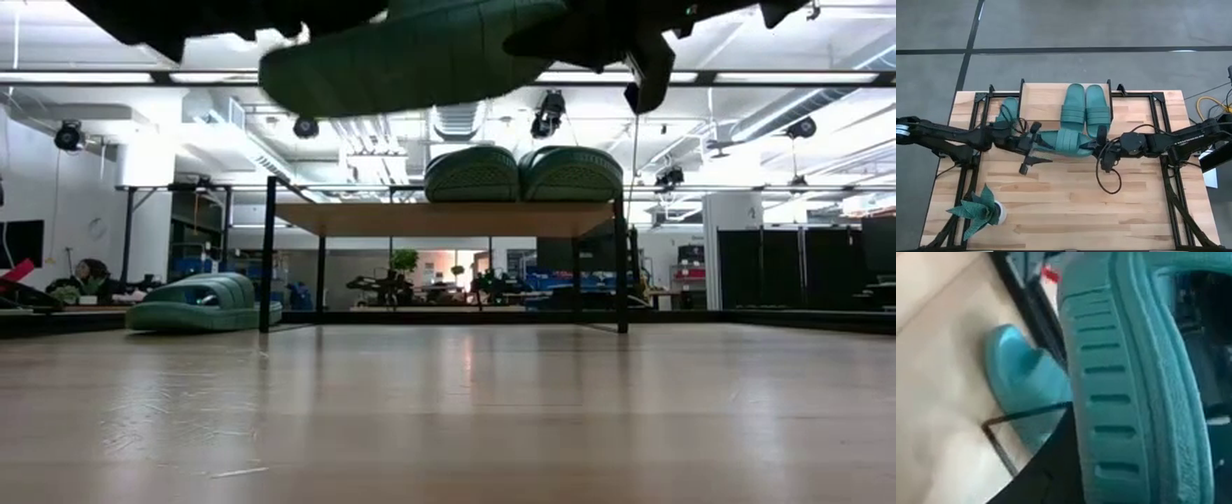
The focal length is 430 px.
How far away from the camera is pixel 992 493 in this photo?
0.473 meters

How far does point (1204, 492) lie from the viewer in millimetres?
65

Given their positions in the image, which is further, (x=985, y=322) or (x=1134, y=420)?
(x=985, y=322)

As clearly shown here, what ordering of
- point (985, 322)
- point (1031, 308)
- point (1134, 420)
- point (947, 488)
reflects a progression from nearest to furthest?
point (1134, 420)
point (947, 488)
point (985, 322)
point (1031, 308)

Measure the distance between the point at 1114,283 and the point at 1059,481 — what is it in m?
0.038

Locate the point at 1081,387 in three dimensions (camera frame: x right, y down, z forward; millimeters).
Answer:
(3, 2, 77)

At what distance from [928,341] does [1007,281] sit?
0.206m

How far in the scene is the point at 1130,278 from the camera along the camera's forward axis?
0.265 ft

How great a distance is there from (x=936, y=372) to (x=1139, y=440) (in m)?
0.390

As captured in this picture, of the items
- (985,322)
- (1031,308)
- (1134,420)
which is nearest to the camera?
(1134,420)

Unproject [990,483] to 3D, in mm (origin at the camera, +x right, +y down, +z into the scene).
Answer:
(-78, 111, 472)

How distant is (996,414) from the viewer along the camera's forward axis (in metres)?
0.511

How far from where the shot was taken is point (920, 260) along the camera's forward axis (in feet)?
1.480

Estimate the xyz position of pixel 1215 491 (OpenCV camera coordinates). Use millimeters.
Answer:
(23, 17, 67)

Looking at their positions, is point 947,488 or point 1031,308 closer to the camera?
point 947,488

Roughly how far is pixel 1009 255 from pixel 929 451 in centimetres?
30.4

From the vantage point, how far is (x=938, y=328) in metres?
0.450

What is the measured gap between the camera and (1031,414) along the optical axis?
0.496m

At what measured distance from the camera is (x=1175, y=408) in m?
0.070

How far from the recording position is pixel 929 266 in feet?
1.520

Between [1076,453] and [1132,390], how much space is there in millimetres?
15

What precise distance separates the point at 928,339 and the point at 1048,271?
27.3 cm

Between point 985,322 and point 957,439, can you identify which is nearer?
point 957,439
